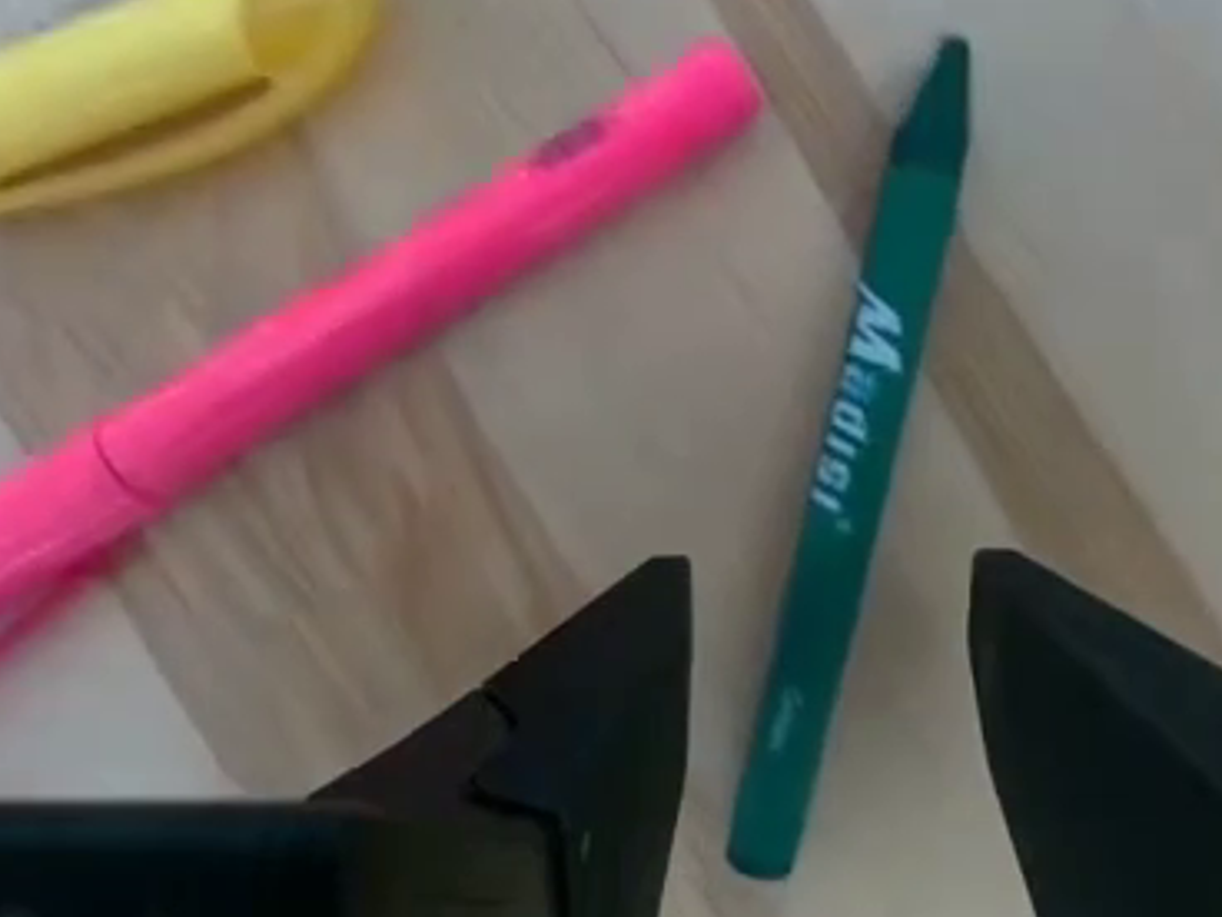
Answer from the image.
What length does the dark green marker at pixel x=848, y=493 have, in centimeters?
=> 9.0
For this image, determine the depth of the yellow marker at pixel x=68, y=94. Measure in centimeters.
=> 10.6
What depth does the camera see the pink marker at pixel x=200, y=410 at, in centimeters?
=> 11.0
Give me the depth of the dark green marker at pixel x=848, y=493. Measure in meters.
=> 0.111
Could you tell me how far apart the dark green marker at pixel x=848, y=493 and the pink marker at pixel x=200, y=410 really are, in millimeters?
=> 67
